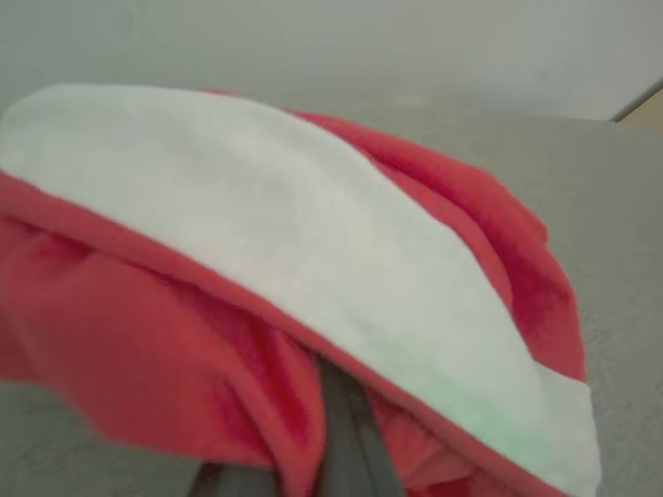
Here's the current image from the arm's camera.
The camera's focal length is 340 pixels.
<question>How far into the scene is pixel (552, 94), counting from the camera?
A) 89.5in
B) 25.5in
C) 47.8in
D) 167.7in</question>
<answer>B</answer>
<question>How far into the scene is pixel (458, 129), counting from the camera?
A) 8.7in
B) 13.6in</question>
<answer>A</answer>
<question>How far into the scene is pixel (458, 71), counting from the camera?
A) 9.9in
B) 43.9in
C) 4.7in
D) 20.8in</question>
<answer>D</answer>
